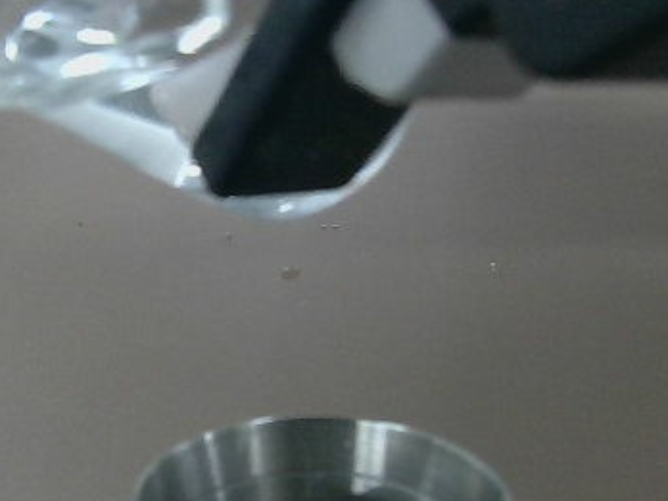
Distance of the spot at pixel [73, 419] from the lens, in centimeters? Roughly 39.5 centimeters.
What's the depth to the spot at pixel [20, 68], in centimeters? Looks like 11.4 centimeters.
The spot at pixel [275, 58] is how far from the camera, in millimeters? I'd estimate 90 millimeters.
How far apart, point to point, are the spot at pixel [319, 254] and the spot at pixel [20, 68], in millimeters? Straight line: 371 millimeters.
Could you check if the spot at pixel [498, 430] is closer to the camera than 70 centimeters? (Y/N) Y
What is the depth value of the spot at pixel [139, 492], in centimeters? The spot at pixel [139, 492] sits about 11.1 centimeters away.
